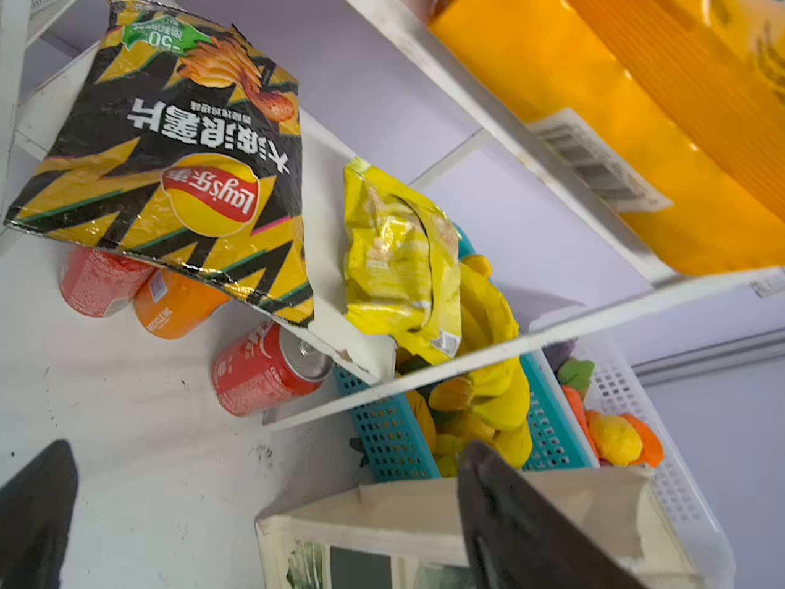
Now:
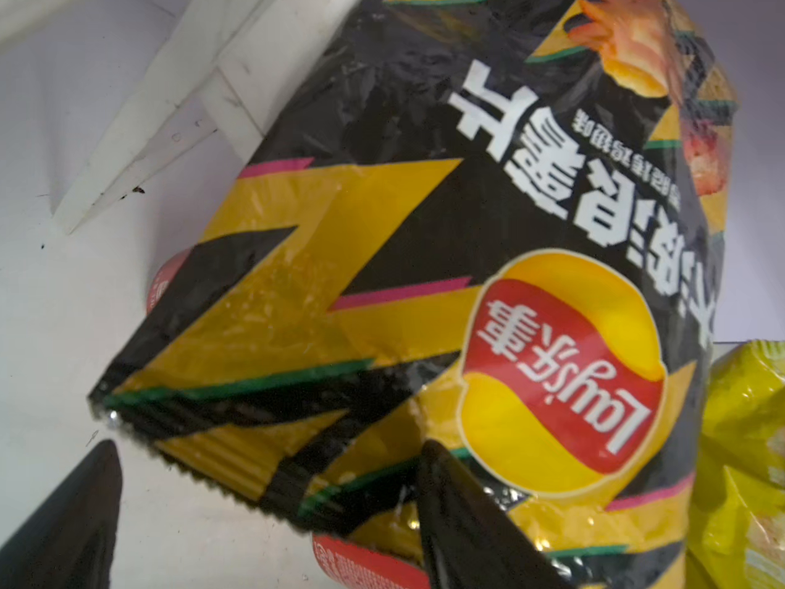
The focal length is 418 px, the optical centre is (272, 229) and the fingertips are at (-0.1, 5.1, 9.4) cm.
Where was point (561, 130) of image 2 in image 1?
[184, 111]
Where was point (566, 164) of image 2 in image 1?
[192, 123]
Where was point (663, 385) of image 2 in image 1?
[257, 183]
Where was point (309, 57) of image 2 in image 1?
[64, 113]
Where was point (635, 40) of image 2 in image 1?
[210, 67]
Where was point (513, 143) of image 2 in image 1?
[161, 123]
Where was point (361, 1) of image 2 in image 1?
[84, 84]
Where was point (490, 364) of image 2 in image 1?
[175, 185]
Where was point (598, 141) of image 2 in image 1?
[204, 110]
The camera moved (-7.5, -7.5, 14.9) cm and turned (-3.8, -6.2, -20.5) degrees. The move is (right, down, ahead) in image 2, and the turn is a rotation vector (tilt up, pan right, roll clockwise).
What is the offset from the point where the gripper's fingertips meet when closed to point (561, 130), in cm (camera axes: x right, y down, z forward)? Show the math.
Match in image 1: (184, 111)
Lens distortion: small
Corrected for the turn = (184, 111) rotated by (3.8, 6.2, 20.5) degrees = (280, 67)
Disparity in x = 280 - 561 = -281 px
Pixels from centre = 280 - 272 = 8 px
Depth = (focal length × move right - pixels from centre × move ahead) / disparity = (418 × (-7.5) - 8 × 14.9) / (-281) = (-3135 - 119.2) / (-281) = -3254.2 / (-281) = 11.6 cm
Right of the camera ≈ 8.1 cm
Down from the camera ≈ -2.6 cm
Offset = (right, down, depth) - fingertips = (8.1, -2.6, 11.6) - (-0.1, 5.1, 9.4) = (8.2, -7.7, 2.2) cm
Would closing now pinch that exact spot? no
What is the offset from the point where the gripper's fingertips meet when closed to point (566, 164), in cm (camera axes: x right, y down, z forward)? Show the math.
Match in image 1: (192, 123)
Lens distortion: small
Corrected for the turn = (192, 123) rotated by (3.8, 6.2, 20.5) degrees = (283, 81)
Disparity in x = 283 - 566 = -283 px
Pixels from centre = 283 - 272 = 11 px
Depth = (focal length × move right - pixels from centre × move ahead) / disparity = (418 × (-7.5) - 11 × 14.9) / (-283) = (-3135 - 163.9) / (-283) = -3298.9 / (-283) = 11.7 cm
Right of the camera = (x - centre x) × depth / focal length = (566 - 272) × 11.7 / 418 = 8.2 cm
Down from the camera = (y - centre y) × depth / focal length = (164 - 229) × 11.7 / 418 = -1.8 cm
Offset = (right, down, depth) - fingertips = (8.2, -1.8, 11.7) - (-0.1, 5.1, 9.4) = (8.3, -6.9, 2.3) cm
Would closing now pinch that exact spot? no
